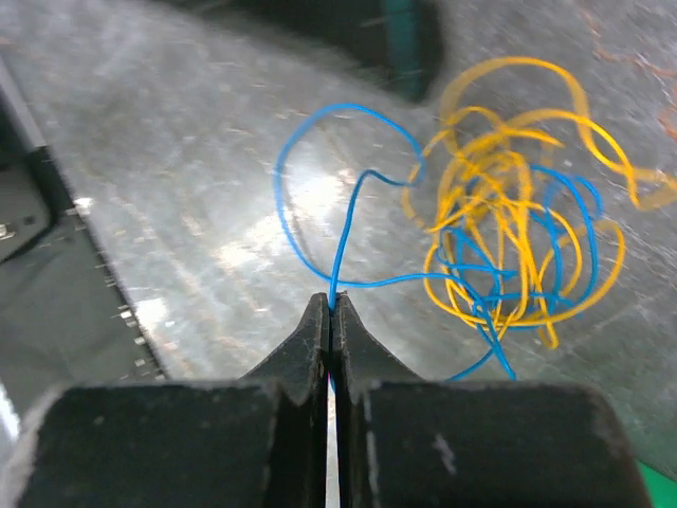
Of point 188,417 and point 591,233, which has the smaller depth? Tell me briefly.
Going with point 188,417.
Quick one: depth of point 611,350? Report lengths in centimeters. Tell me briefly.
19.5 cm.
Could you estimate how far point 168,144 is from the camera? Report lengths in centimeters. Tell me briefly.
I'd estimate 24.6 cm.
